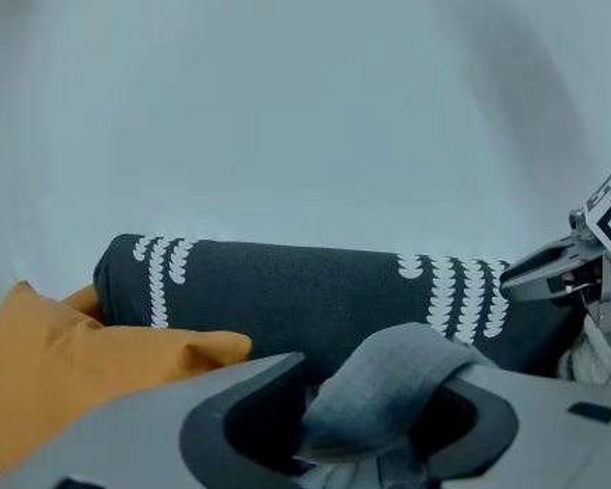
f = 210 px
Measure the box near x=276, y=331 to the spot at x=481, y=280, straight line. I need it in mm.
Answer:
not visible
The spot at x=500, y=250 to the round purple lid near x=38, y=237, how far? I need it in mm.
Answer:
not visible
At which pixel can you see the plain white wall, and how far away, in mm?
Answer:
x=316, y=65, 366 mm
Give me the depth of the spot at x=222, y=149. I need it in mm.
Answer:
about 426 mm
